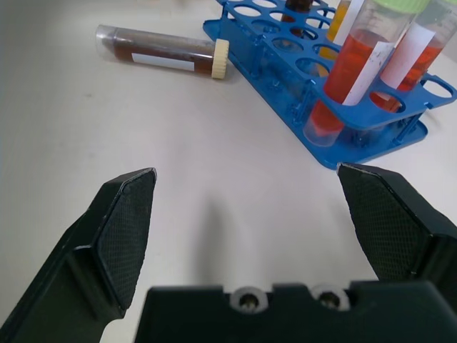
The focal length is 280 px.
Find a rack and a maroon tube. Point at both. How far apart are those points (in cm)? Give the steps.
Rack: at (265, 51), depth ≈ 25.3 cm
Maroon tube: at (153, 53), depth ≈ 24.0 cm
Difference across the image ≈ 9.8 cm
Depth difference = 25.3 - 24.0 = 1.3 cm
Distance = √(difference across the image² + depth difference²) = √(9.8² + 1.3²) = 9.9 cm
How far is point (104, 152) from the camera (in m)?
0.18
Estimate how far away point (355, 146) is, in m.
0.23
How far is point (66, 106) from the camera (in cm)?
20.5
